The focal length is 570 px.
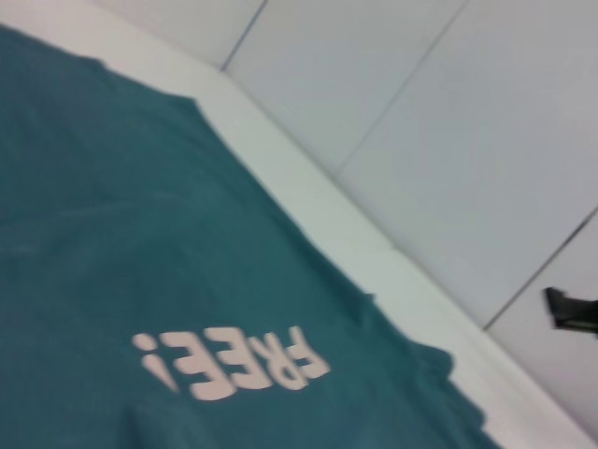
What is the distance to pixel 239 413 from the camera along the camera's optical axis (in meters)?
0.345

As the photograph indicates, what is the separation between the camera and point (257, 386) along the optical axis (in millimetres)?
379

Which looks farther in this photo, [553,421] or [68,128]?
[553,421]

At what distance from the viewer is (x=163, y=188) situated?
0.543 meters

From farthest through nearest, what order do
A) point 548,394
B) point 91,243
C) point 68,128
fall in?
point 548,394
point 68,128
point 91,243

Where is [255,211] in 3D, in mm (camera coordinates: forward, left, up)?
(653, 43, 19)

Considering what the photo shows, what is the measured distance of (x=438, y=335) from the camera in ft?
2.363

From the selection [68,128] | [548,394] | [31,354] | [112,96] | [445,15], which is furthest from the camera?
[445,15]

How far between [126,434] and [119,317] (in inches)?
3.40

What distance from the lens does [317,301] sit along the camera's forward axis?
551mm

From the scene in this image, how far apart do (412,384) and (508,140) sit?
0.520m

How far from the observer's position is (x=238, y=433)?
0.331 m

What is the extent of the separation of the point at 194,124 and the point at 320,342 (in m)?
0.395

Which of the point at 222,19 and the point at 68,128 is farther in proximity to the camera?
the point at 222,19

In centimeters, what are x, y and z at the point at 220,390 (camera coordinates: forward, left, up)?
(35.2, 4.4, -10.0)

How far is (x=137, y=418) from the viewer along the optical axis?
28.3cm

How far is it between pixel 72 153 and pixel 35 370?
0.839 ft

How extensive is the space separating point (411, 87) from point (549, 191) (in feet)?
0.984

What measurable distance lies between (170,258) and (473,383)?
1.312 ft

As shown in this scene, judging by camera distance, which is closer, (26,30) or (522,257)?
(26,30)

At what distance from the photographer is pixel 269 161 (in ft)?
2.909

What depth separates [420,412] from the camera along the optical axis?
1.635ft

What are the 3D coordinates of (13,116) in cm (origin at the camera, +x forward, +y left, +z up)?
(46.9, 22.8, 9.1)
